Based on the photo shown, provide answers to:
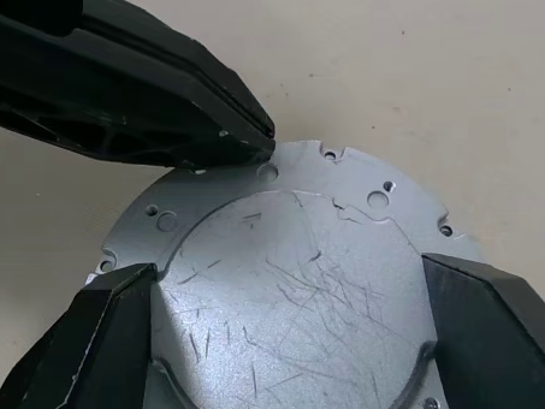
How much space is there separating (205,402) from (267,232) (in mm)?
37

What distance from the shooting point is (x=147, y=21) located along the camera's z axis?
0.301 feet

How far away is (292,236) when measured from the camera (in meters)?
0.103

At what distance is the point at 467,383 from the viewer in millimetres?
84

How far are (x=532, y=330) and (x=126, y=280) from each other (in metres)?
0.066

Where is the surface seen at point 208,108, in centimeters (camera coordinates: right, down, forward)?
(-1.3, -1.9, 9.4)

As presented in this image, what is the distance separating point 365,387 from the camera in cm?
9.0

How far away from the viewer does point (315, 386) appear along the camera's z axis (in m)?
0.090

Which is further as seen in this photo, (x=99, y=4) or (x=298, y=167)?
(x=298, y=167)

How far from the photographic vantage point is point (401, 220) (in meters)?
0.106

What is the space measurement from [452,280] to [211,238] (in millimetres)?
49

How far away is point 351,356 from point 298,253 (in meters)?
0.023

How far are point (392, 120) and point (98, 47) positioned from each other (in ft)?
0.328

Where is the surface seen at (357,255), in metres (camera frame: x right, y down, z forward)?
(0.018, 0.011, 0.102)

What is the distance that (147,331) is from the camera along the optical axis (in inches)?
3.63

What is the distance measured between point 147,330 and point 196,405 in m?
0.018

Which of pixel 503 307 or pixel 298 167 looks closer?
pixel 503 307

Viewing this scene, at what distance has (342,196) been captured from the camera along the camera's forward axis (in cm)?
10.8

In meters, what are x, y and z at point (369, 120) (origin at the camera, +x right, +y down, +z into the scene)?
(0.030, -0.026, 0.154)

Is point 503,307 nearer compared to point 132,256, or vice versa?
point 503,307

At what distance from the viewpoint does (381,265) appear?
10.1 cm
